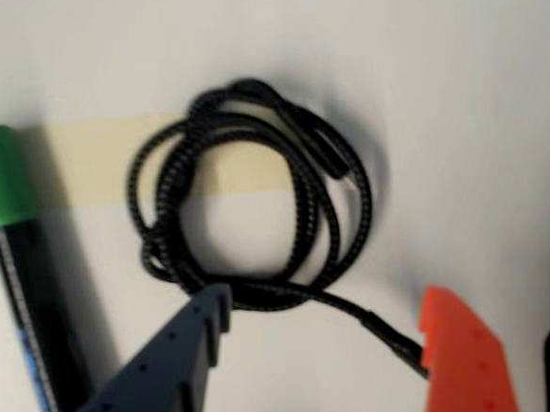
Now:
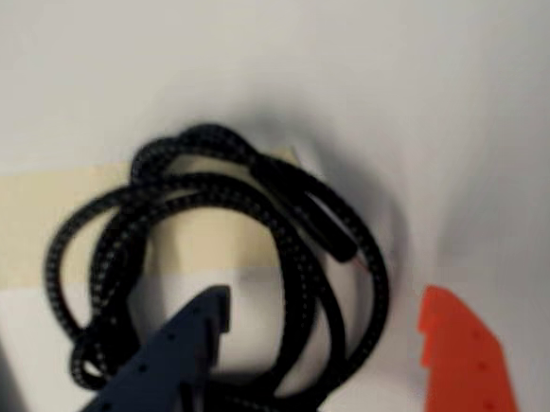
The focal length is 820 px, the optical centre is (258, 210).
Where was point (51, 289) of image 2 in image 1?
[127, 191]
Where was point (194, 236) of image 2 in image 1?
[233, 163]
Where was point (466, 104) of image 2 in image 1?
[437, 67]
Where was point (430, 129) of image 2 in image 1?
[410, 85]
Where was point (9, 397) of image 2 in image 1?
[94, 282]
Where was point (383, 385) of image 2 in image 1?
[376, 293]
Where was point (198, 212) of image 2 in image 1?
[235, 145]
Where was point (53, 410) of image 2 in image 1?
[124, 296]
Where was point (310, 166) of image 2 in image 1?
[320, 112]
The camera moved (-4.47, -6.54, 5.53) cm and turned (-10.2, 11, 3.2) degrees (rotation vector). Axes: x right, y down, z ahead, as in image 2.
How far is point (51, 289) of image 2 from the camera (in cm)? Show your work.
In image 1: (127, 191)
Lens distortion: small
With the camera's turn undone = (127, 191) rotated by (10.2, -11, -3.2) degrees = (-52, 50)
Parallax in y = 50 - 289 = -239 px
Pixels from centre = 50 - 210 = -160 px
Depth = (focal length * move down - pixels from centre * move ahead) / parallax = (820 * (-6.54) - (-160) * 5.53) / (-239) = (-5362.8 - (-884.8)) / (-239) = -4478 / (-239) = 18.7 cm
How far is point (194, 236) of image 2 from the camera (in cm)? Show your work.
In image 1: (233, 163)
Lens distortion: small
With the camera's turn undone = (233, 163) rotated by (10.2, -11, -3.2) degrees = (62, 16)
Parallax in y = 16 - 236 = -220 px
Pixels from centre = 16 - 210 = -194 px
Depth = (focal length * move down - pixels from centre * move ahead) / parallax = (820 * (-6.54) - (-194) * 5.53) / (-220) = (-5362.8 - (-1072.82)) / (-220) = -4289.98 / (-220) = 19.5 cm
